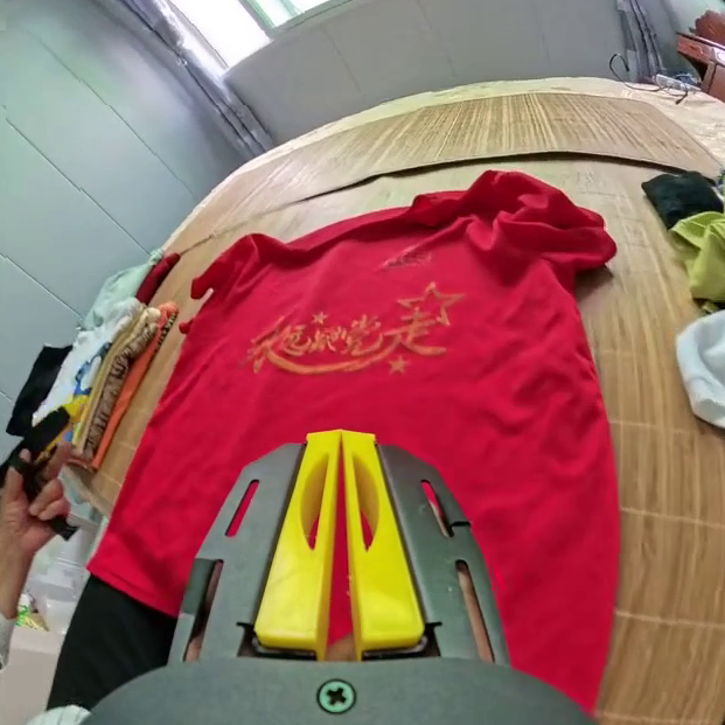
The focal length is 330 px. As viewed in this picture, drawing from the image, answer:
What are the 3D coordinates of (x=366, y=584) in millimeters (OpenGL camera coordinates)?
(1, -47, -59)

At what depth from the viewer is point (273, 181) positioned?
1023 mm

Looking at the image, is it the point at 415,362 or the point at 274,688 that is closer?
the point at 274,688

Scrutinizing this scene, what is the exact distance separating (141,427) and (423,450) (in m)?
0.49

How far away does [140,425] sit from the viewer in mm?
494

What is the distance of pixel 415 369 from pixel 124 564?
452 millimetres

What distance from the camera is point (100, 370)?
532 mm

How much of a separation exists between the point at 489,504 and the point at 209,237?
107.1 cm

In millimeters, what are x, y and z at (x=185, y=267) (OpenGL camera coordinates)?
(-521, 310, -905)

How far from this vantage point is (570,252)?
0.31 meters

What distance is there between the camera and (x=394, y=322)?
1.200 ft

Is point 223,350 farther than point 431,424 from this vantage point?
Yes

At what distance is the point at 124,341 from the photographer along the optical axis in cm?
59.4

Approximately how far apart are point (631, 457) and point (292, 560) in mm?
253

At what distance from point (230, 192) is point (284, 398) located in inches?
50.60

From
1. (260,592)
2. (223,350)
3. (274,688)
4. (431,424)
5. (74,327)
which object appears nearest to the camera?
(274,688)

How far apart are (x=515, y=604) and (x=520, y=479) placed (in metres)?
0.09

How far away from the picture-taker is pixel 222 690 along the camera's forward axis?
0.03m

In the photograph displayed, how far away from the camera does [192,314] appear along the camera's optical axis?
2.155 ft

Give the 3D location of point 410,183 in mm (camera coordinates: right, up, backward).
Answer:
(88, 334, -576)

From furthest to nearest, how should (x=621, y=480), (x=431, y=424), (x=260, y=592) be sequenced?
(x=431, y=424), (x=621, y=480), (x=260, y=592)

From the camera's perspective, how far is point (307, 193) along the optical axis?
2.525 feet

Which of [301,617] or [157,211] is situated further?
[157,211]
